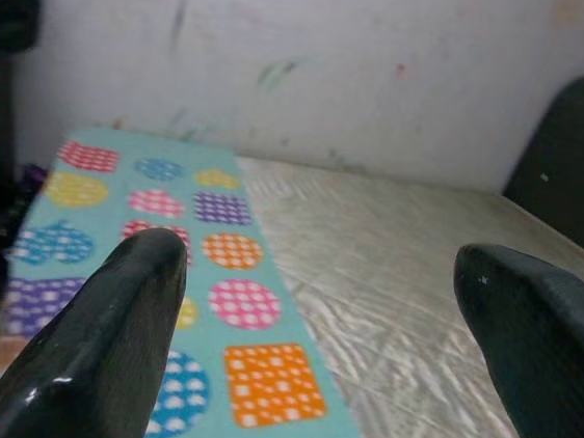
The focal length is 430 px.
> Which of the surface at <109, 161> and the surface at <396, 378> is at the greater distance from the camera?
The surface at <109, 161>
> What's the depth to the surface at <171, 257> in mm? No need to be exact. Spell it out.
Ninety millimetres
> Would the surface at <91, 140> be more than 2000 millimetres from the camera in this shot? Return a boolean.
False
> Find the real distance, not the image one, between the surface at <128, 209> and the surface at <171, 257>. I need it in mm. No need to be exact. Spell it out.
Eight hundred fifty-four millimetres
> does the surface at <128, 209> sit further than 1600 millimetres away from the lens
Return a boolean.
False
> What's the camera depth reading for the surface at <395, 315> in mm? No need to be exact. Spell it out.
Eight hundred thirty millimetres
